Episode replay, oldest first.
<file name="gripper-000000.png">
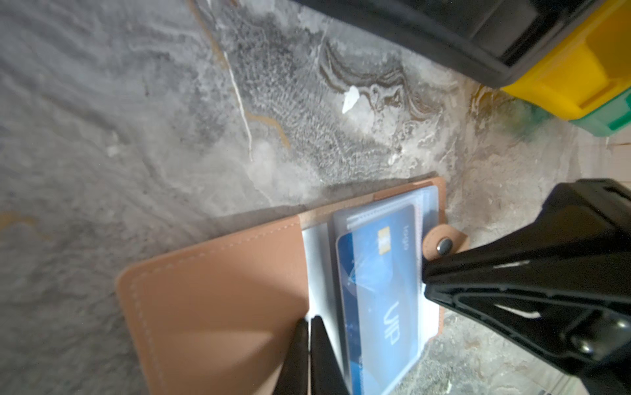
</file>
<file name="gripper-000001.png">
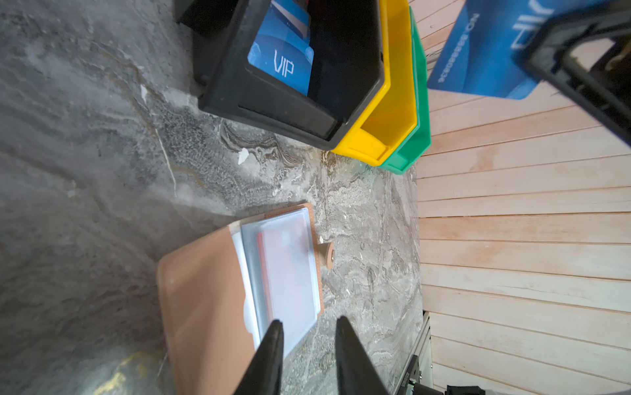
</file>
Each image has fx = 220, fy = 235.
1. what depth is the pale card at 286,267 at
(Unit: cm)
The camera is 17.0 cm from the pale card at 286,267.
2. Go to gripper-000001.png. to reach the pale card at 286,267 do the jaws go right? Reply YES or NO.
NO.
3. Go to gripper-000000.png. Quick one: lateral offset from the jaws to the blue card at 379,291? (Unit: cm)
3.5 cm to the right to line up with the blue card at 379,291.
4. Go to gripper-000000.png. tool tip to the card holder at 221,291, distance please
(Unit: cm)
4.2 cm, roughly.
